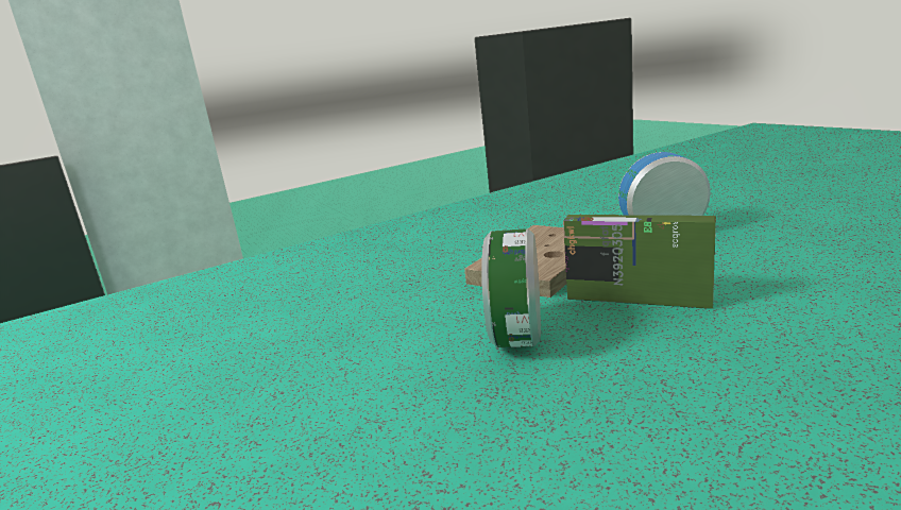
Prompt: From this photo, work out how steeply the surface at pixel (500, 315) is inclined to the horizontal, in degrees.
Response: 89

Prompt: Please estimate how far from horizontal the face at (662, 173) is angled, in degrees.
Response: 90

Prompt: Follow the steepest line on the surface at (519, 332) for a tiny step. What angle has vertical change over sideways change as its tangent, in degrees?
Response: 68

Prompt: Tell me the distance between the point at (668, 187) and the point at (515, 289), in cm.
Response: 27.8

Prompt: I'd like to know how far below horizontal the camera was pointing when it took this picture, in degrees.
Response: 20

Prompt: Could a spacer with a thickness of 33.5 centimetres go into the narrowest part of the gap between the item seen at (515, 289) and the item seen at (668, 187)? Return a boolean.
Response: False

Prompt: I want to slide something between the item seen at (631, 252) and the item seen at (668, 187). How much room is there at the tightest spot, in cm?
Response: 12.5

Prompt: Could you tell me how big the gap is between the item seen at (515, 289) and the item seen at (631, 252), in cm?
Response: 3.6

